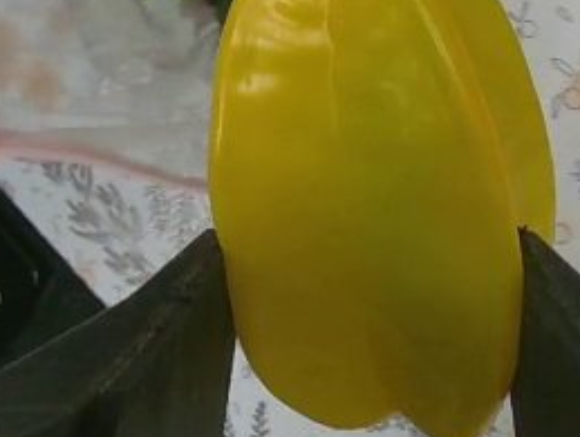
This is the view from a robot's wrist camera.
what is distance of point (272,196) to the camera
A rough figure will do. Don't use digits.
Thirteen centimetres
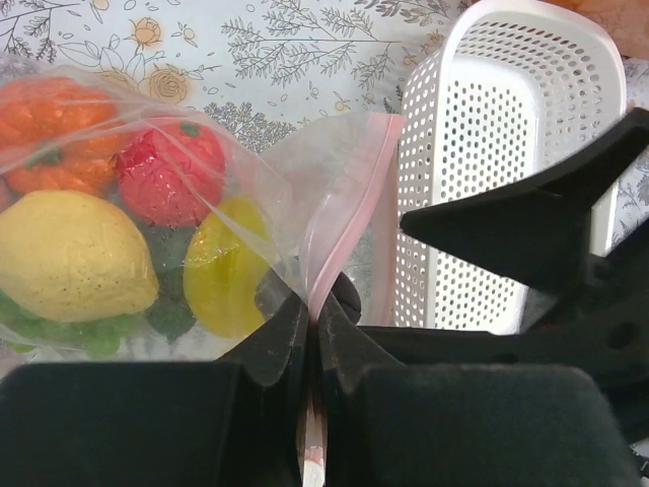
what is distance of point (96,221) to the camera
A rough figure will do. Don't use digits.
Twenty-two centimetres
